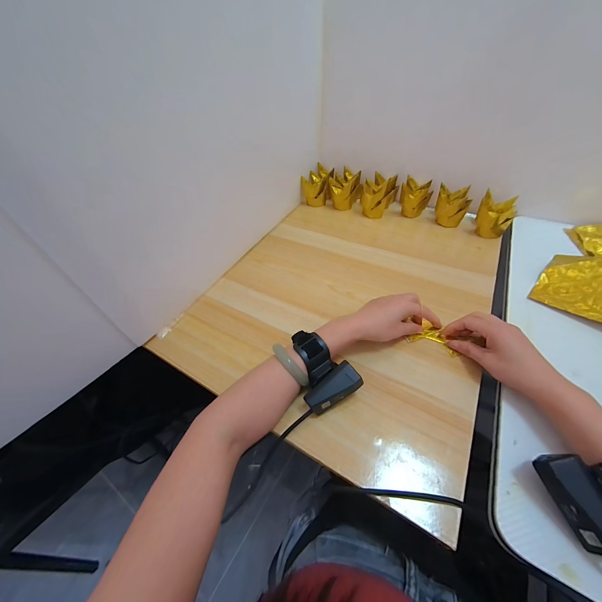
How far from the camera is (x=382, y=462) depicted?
28.1 centimetres

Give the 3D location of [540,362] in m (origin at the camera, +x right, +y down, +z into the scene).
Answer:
(0.272, 0.069, 0.288)

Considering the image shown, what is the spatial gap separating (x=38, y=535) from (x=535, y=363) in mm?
1276

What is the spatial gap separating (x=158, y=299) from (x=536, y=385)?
1.778ft

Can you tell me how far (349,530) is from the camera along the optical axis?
327 millimetres

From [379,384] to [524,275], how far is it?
338 mm

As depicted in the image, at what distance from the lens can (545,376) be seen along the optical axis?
274 millimetres

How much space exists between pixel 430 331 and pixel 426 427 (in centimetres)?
13.9

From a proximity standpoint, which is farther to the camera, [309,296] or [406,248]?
[406,248]

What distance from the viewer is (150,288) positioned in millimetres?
431

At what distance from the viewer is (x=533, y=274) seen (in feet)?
1.425

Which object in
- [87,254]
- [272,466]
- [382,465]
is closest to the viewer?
[382,465]

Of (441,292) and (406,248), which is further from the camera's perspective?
(406,248)

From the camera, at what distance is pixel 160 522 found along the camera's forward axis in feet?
0.588

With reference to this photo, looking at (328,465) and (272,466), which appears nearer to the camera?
(328,465)

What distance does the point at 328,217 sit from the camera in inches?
25.22

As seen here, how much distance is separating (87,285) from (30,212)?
0.301 feet

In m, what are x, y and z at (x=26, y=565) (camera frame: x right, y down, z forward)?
(-0.578, 0.556, 0.534)

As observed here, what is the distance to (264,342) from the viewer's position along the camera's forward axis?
1.313ft

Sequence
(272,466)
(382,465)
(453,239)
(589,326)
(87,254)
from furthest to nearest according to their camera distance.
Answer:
(272,466)
(453,239)
(589,326)
(87,254)
(382,465)

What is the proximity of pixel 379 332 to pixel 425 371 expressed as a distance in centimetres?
8.4

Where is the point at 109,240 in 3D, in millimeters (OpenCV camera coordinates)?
(-265, -83, 352)

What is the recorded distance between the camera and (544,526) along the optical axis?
23.3 cm
